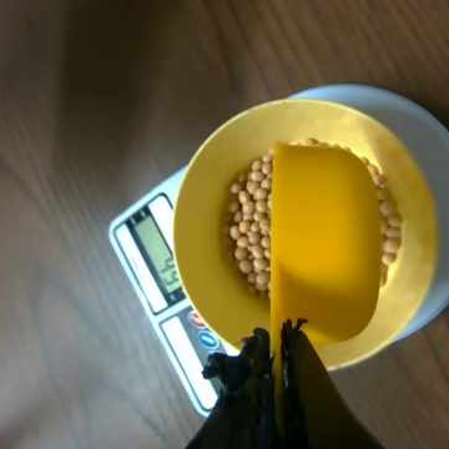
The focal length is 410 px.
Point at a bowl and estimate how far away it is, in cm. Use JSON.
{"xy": [286, 120], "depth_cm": 18.8}
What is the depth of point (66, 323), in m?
0.320
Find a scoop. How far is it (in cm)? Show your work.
Position in the image: (324, 213)
Edge pixels: (272, 242), (380, 244)
Apparent size = sqrt((380 - 272)^2 + (244 - 242)^2) = 108 px
Actual size ≈ 3.2 cm
Distance from the camera = focal length * actual size / apparent size = 410 * 3.2 / 108 = 12.1 cm
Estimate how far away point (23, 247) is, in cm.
33.0
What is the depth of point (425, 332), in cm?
23.9
